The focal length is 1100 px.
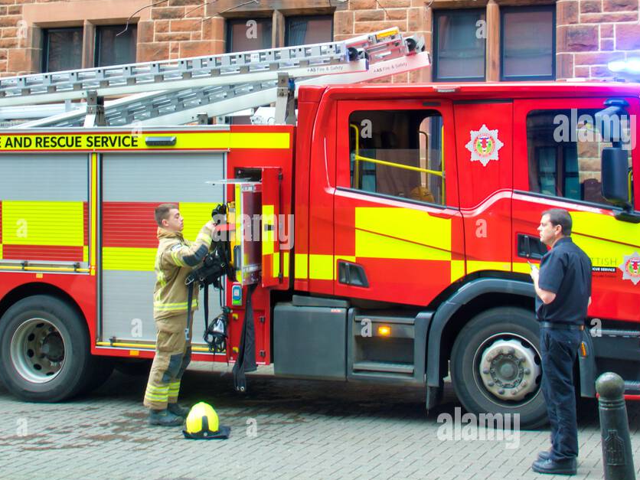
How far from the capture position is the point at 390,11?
14.7 metres

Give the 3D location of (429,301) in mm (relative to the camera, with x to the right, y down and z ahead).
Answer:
(901, 504, 9094)

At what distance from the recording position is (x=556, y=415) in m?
7.48

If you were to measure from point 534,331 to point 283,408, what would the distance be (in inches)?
101

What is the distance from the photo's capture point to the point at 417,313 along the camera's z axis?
9.20m

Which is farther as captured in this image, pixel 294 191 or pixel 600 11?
pixel 600 11

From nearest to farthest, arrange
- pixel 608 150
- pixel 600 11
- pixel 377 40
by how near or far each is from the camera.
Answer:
pixel 608 150, pixel 377 40, pixel 600 11

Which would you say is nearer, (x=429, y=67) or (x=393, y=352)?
(x=393, y=352)

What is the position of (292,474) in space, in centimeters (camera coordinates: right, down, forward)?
(-19, 159, 742)

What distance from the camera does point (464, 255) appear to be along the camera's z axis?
892 centimetres

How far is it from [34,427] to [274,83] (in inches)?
146

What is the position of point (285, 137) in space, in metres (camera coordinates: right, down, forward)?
(-0.30, -0.89, 9.51)

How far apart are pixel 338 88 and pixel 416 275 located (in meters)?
1.73

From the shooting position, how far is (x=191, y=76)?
33.0ft

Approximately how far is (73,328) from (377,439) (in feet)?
10.4

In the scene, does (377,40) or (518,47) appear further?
(518,47)

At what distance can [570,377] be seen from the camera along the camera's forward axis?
297 inches

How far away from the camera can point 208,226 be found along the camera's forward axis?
893cm

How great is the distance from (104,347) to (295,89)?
293 cm

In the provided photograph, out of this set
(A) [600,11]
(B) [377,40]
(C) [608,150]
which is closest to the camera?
(C) [608,150]

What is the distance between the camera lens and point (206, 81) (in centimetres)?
1004

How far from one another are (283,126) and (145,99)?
168cm

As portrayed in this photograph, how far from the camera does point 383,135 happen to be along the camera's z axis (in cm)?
927
